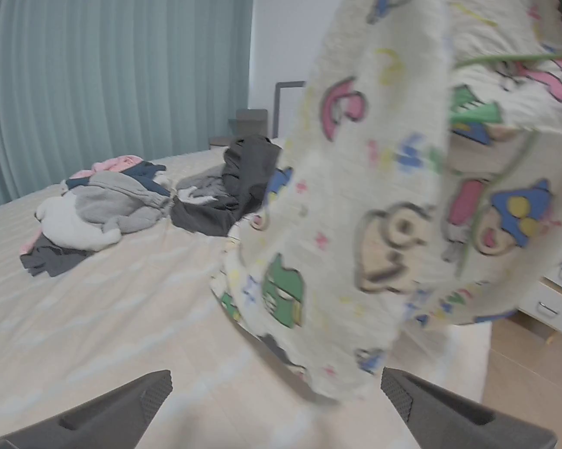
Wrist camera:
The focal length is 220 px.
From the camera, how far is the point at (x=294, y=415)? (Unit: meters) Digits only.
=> 0.139
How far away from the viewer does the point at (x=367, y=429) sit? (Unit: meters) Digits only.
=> 0.127
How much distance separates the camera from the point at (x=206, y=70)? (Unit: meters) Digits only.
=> 1.420
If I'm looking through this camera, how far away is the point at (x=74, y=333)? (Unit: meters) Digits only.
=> 0.176
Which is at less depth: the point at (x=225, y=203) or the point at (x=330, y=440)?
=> point at (x=330, y=440)
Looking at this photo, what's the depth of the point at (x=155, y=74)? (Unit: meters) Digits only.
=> 1.161
